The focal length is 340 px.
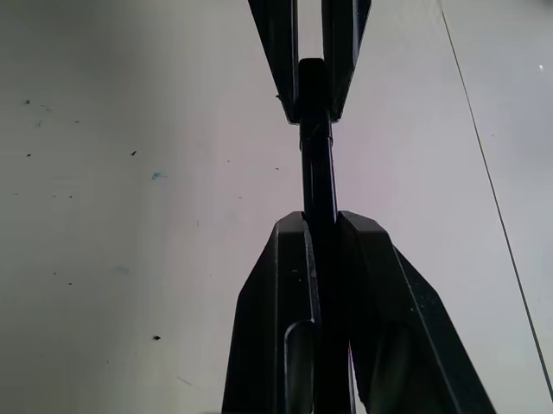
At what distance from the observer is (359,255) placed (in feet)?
0.23

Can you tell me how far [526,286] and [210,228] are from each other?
18.8 centimetres

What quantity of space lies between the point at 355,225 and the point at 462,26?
0.976ft

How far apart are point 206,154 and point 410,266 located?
4.06 inches

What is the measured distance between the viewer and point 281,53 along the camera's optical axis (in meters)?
0.10

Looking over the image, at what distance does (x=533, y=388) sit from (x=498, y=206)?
0.10 m

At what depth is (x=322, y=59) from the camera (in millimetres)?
105

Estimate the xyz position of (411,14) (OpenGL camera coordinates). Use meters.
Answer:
(0.109, 0.151, -0.263)

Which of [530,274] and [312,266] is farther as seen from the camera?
[530,274]

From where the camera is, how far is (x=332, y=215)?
8.9 centimetres

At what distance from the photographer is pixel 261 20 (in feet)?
0.30

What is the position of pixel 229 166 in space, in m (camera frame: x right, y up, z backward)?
(-0.019, 0.018, -0.150)

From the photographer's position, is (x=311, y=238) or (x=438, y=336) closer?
(x=438, y=336)

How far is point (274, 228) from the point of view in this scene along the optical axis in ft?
0.29

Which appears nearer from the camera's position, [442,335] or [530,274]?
[442,335]

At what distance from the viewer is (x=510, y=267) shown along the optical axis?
19.8 centimetres

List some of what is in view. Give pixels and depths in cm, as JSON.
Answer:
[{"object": "cap", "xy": [314, 82], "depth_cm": 10.3}, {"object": "marker", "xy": [319, 185], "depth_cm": 9.3}]

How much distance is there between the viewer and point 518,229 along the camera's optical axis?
0.21 meters
